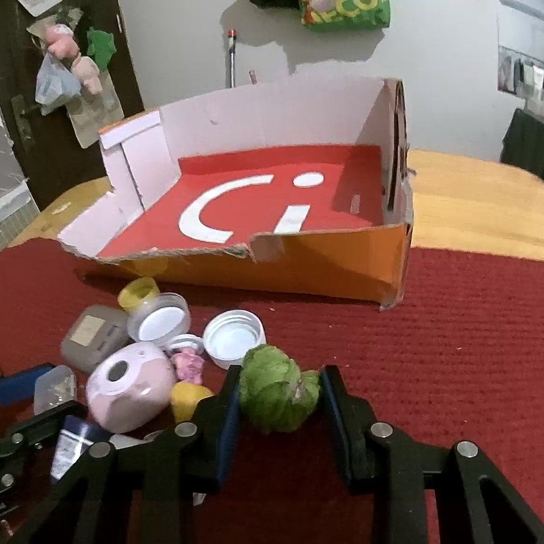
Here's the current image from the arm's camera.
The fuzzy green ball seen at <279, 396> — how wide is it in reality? 3.0 cm
